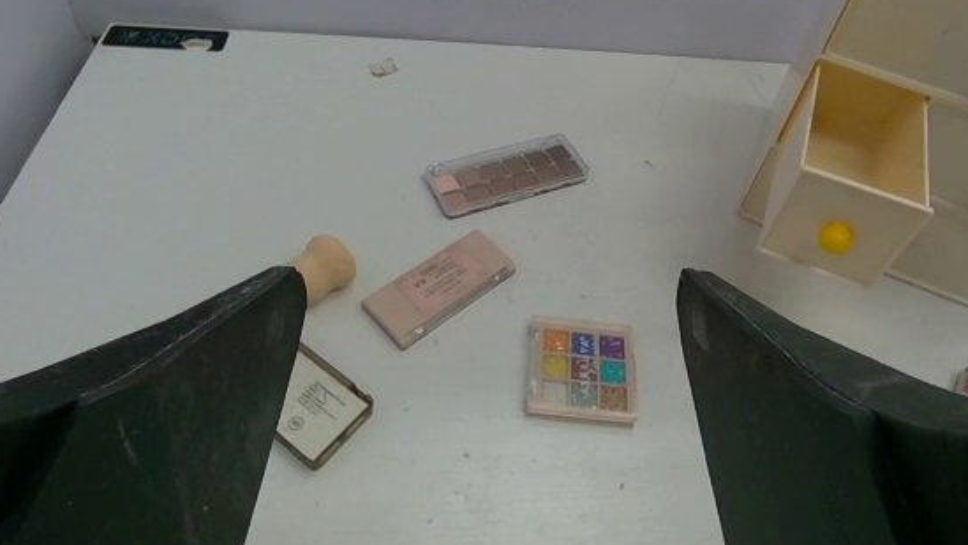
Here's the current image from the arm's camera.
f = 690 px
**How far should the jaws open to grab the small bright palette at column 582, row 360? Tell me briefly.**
Best guess: 2.7 in.

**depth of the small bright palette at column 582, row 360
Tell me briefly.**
Looks like 18.2 in.

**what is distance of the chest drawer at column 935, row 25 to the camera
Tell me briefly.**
Its depth is about 16.6 in.

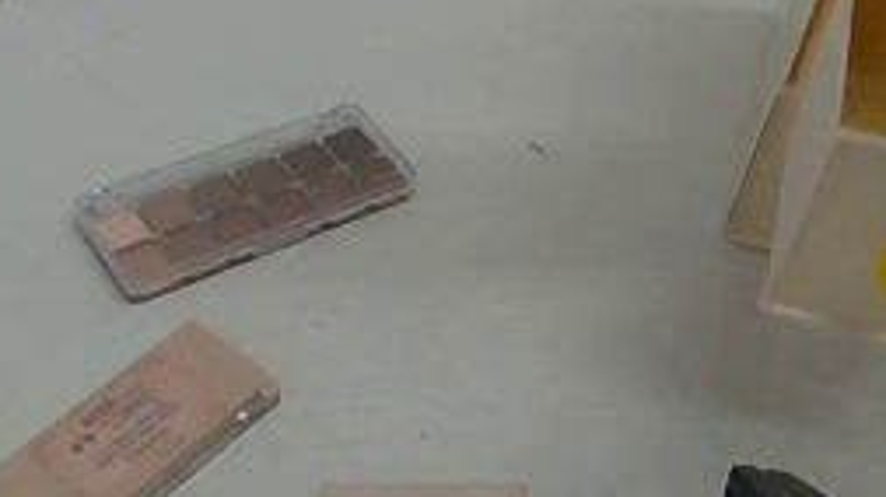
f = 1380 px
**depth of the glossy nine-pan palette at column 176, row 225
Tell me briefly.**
Looks like 21.2 in.

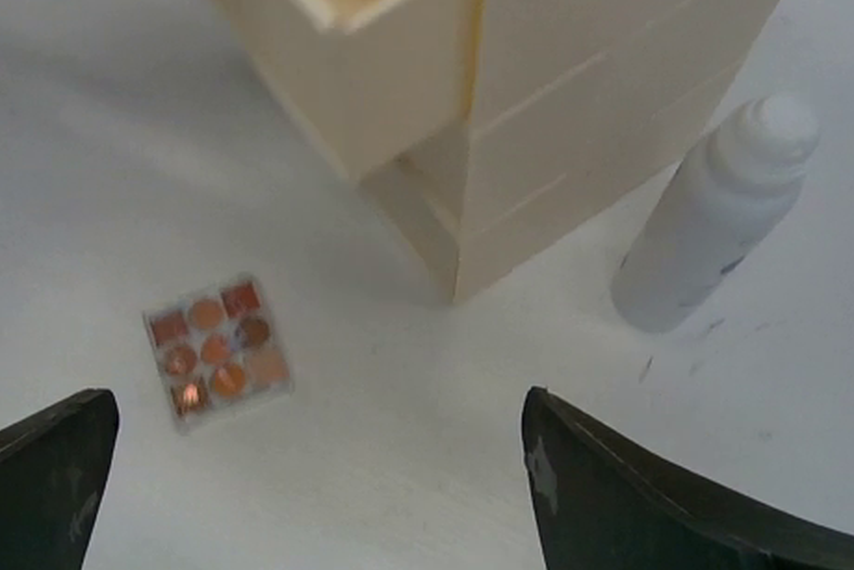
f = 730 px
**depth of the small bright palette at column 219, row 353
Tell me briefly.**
Looks like 15.5 in.

